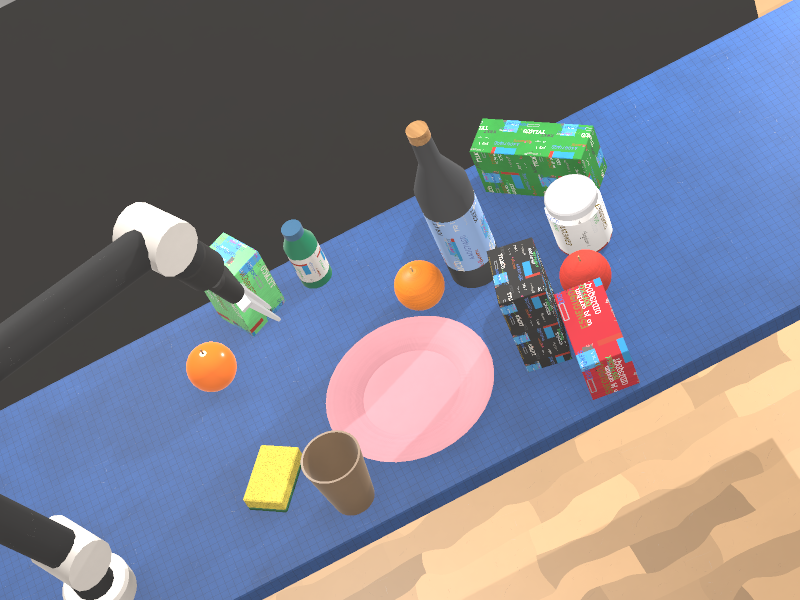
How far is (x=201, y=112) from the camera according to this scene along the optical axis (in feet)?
10.29

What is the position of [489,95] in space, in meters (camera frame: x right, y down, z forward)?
(0.144, -0.330, 3.335)

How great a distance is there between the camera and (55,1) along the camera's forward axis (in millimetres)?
2901

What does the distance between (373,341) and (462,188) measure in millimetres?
268

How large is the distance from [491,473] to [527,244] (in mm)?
307

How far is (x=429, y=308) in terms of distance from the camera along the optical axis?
290.2 cm

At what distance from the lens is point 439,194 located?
276.7 centimetres

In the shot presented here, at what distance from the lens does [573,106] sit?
3423 millimetres

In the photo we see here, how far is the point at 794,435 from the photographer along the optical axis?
3465 mm

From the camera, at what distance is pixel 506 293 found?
2.69m

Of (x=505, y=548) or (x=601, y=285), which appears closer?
(x=601, y=285)

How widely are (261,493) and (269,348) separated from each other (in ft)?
0.87

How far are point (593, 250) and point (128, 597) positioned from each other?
2.601 feet

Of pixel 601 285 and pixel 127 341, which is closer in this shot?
pixel 601 285

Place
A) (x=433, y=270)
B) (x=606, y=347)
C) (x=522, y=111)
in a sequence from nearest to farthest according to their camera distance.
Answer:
1. (x=606, y=347)
2. (x=433, y=270)
3. (x=522, y=111)

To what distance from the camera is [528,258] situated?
271.2 cm

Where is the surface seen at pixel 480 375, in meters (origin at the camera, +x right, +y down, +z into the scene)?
(0.109, 0.102, 2.806)
